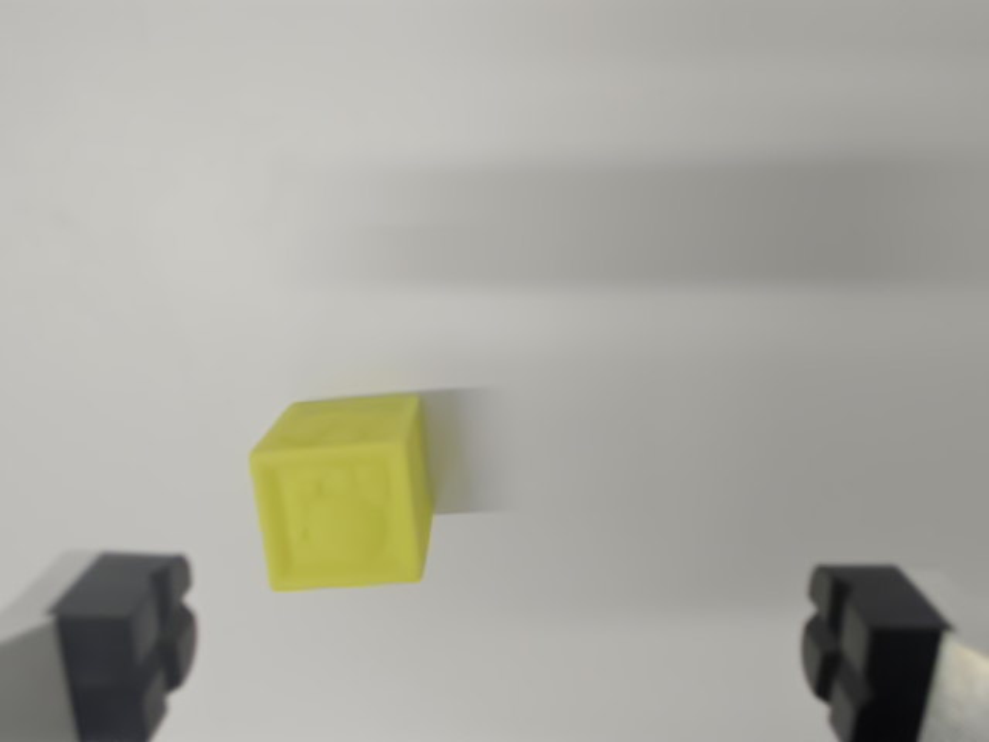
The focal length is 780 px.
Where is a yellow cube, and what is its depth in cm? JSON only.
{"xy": [337, 470], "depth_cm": 27.4}
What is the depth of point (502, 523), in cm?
33.2
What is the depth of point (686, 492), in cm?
32.8
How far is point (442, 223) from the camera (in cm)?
29.8
